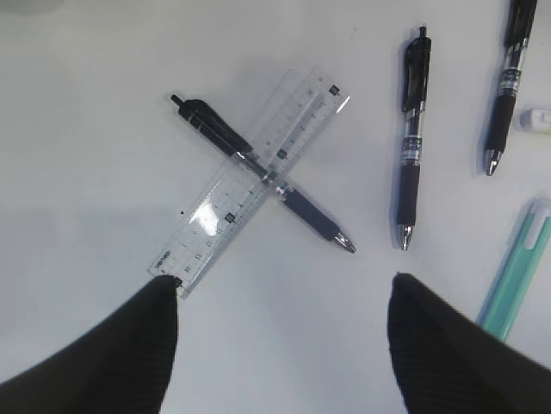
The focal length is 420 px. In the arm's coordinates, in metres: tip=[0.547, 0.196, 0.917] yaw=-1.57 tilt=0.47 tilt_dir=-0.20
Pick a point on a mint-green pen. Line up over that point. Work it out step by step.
Mint-green pen: pixel (523, 262)
Spot straight below the gripper: (256, 265)
Offset right in the picture ≈ 0.169 m
Offset up in the picture ≈ 0.004 m
Picture right, in the arm's axes = (cos(yaw), sin(yaw)) = (cos(-1.57), sin(-1.57)) = (0.001, -1.000)
Picture up, in the arm's axes = (-sin(yaw), cos(yaw)) = (1.000, 0.001)
Move = offset right · picture right + offset up · picture up = 0.169 · (0.001, -1.000) + 0.004 · (1.000, 0.001) = (0.004, -0.169) m
Goal = tip + move = (0.547, 0.196) + (0.004, -0.169) = (0.551, 0.027) m
Distance to move = √(0.004² + (-0.169)²) = 0.169 m
Lined up before the move (within 0.02 m)? 0.169 ≥ 0.02, so no
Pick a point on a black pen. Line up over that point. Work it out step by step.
Black pen: pixel (417, 52)
Spot straight below the gripper: (256, 265)
Offset right in the picture ≈ 0.102 m
Offset up in the picture ≈ 0.139 m
Picture right, in the arm's axes = (cos(yaw), sin(yaw)) = (cos(-1.57), sin(-1.57)) = (0.001, -1.000)
Picture up, in the arm's axes = (-sin(yaw), cos(yaw)) = (1.000, 0.001)
Move = offset right · picture right + offset up · picture up = 0.102 · (0.001, -1.000) + 0.139 · (1.000, 0.001) = (0.139, -0.102) m
Goal = tip + move = (0.547, 0.196) + (0.139, -0.102) = (0.686, 0.094) m
Distance to move = √(0.139² + (-0.102)²) = 0.172 m
Lined up before the move (within 0.02 m)? 0.172 ≥ 0.02, so no
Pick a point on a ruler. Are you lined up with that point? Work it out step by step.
Ruler: pixel (297, 112)
Spot straight below the gripper: (256, 265)
Offset right in the picture ≈ 0.024 m
Offset up in the picture ≈ 0.097 m
Picture right, in the arm's axes = (cos(yaw), sin(yaw)) = (cos(-1.57), sin(-1.57)) = (0.001, -1.000)
Picture up, in the arm's axes = (-sin(yaw), cos(yaw)) = (1.000, 0.001)
Move = offset right · picture right + offset up · picture up = 0.024 · (0.001, -1.000) + 0.097 · (1.000, 0.001) = (0.097, -0.024) m
Goal = tip + move = (0.547, 0.196) + (0.097, -0.024) = (0.644, 0.172) m
Distance to move = √(0.097² + (-0.024)²) = 0.100 m
Lined up (within 0.02 m)? 0.100 ≥ 0.02, so no
